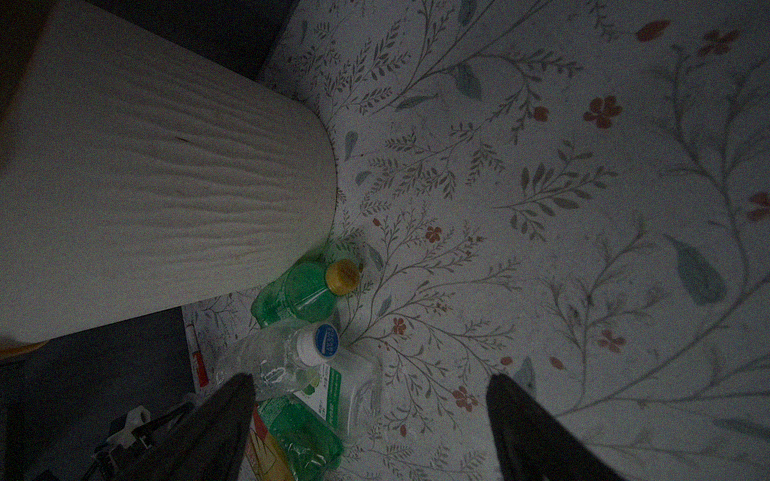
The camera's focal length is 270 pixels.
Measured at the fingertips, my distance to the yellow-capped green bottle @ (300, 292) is 7 inches.
